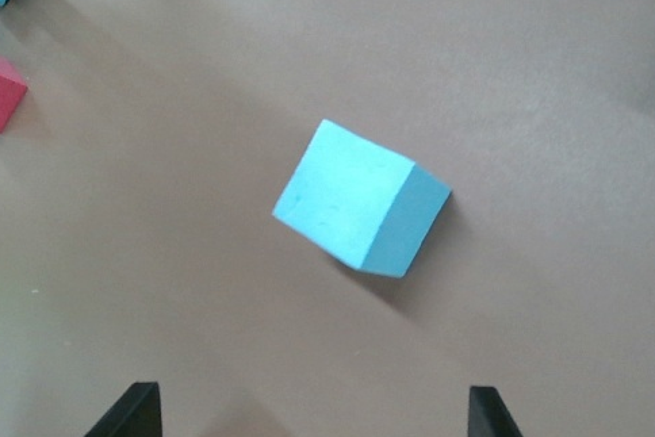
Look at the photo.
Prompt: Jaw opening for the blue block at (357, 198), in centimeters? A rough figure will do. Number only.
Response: 8

